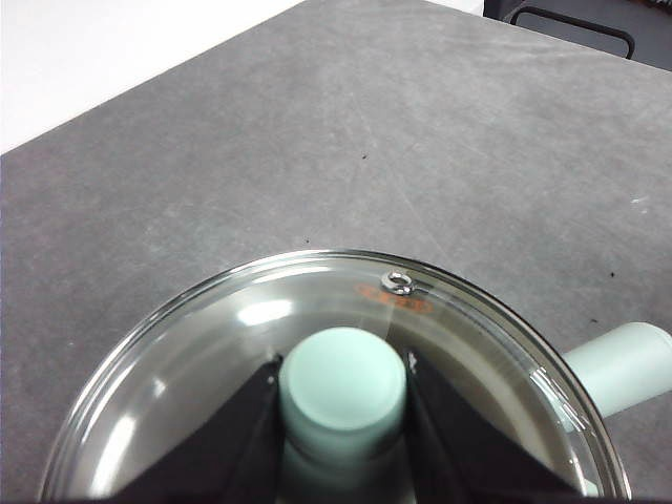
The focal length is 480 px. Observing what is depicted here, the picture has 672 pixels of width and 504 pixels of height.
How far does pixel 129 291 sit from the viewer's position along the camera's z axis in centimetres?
36.4

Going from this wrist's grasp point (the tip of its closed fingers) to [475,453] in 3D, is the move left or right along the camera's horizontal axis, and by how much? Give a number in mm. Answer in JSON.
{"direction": "right", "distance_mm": 23}

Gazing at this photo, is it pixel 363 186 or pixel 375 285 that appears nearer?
pixel 375 285

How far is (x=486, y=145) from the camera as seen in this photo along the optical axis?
0.49m

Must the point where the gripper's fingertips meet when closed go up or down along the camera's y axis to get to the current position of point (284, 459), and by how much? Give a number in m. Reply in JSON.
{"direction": "down", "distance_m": 0.022}

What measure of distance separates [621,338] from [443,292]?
9.4cm

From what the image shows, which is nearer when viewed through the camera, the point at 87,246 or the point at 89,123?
the point at 87,246

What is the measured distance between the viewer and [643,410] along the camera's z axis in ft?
1.02

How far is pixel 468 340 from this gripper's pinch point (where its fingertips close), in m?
0.05

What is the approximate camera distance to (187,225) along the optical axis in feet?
1.34

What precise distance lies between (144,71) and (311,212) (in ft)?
0.99

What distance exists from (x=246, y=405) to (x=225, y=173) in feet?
1.25

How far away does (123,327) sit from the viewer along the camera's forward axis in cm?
34.3

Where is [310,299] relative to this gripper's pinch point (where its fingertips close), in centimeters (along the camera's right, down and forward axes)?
(-1.2, -0.9, 4.2)

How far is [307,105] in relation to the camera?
0.53 m

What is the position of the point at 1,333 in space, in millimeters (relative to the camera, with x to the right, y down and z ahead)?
(-243, 57, 339)

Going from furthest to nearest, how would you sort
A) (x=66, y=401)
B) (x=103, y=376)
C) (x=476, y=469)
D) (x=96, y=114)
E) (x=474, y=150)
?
(x=96, y=114) → (x=474, y=150) → (x=66, y=401) → (x=103, y=376) → (x=476, y=469)

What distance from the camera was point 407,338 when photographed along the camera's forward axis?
16.6cm

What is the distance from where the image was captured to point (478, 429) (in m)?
0.09

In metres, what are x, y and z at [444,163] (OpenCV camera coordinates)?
(0.099, -0.088, 0.468)

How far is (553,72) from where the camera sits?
0.58 metres

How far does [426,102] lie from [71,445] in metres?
0.49

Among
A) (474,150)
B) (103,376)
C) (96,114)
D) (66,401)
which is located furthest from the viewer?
(96,114)

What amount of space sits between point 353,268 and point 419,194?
275 mm

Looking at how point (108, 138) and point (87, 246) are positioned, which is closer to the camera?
point (87, 246)

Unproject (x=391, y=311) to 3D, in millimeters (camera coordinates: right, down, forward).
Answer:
(17, 21, 171)
